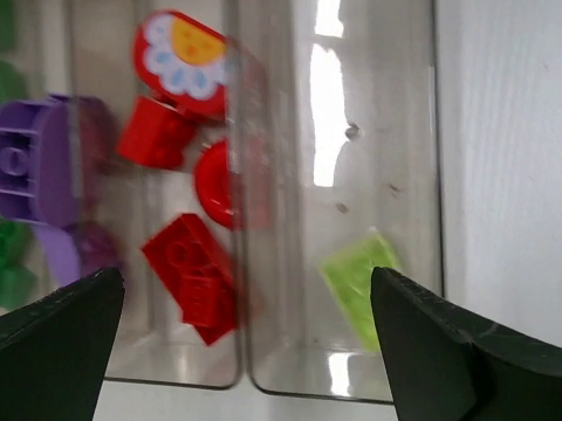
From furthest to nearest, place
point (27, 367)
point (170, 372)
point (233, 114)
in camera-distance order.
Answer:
point (170, 372)
point (233, 114)
point (27, 367)

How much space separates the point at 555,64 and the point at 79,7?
24.0 centimetres

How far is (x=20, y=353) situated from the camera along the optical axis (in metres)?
0.085

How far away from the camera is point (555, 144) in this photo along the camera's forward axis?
0.210 m

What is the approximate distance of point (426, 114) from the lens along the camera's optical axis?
0.738 ft

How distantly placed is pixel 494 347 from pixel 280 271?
170 mm

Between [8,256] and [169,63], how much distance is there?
168mm

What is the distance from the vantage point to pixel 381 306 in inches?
5.31

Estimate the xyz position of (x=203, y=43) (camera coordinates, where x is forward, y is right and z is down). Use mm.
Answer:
(220, -37, -80)

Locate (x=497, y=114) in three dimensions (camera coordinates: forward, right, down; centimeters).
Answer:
(21.6, 9.9, -4.4)

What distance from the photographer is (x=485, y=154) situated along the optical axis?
8.58 inches

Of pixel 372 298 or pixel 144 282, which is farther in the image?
pixel 144 282

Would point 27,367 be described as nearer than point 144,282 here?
Yes

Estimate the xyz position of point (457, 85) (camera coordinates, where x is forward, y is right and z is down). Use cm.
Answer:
(22.1, 8.3, -5.9)

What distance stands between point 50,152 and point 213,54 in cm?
9.3

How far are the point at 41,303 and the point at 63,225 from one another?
14.4 cm

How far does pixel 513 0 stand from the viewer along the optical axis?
0.213 m

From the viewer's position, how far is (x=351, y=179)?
0.772ft

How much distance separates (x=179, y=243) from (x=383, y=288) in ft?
0.443

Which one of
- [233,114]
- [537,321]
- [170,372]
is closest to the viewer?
[233,114]

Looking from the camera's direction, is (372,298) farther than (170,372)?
No

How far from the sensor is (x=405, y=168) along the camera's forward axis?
0.228 meters

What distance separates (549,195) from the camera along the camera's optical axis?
8.30 inches
